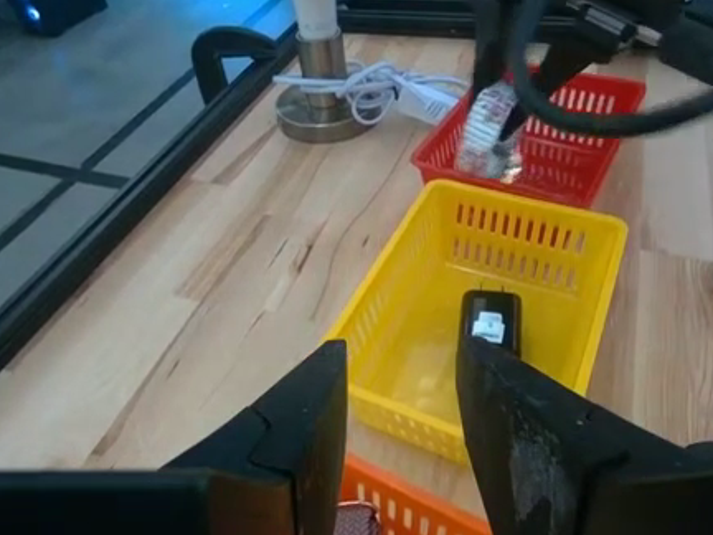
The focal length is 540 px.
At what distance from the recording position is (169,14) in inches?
129.11

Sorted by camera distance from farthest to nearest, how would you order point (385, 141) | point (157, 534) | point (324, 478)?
point (385, 141)
point (324, 478)
point (157, 534)

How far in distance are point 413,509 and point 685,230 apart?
0.892 ft

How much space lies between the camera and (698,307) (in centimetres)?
30.6

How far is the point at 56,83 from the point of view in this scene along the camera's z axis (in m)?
2.745

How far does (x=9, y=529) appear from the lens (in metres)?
0.035

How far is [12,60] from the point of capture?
9.954 feet

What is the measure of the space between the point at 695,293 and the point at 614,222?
8.3 centimetres

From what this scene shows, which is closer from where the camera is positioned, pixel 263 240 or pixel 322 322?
pixel 322 322

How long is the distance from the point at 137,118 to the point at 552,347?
247.2cm

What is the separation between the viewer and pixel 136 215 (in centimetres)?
41.8

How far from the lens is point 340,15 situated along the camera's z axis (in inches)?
24.64

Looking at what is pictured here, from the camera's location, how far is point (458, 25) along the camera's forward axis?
584 mm

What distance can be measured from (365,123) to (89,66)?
295.2cm

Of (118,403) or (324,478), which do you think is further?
(118,403)

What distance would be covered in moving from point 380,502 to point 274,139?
0.355m

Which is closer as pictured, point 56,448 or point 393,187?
point 56,448

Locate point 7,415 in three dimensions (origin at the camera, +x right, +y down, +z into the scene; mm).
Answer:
(-204, 86, 309)

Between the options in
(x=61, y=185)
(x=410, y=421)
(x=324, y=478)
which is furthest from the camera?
(x=61, y=185)

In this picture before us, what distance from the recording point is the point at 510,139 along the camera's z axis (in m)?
0.312

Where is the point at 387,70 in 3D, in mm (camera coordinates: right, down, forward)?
(25, -163, 442)

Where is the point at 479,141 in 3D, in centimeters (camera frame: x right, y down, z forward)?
(7.1, -7.3, 31.0)

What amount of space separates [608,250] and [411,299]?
110 millimetres
